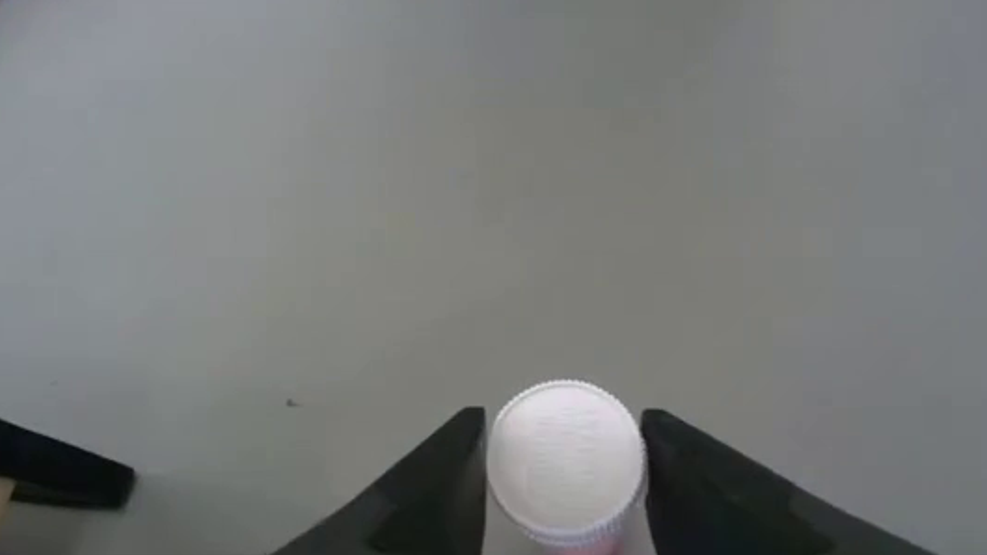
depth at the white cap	0.100 metres
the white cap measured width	0.026 metres
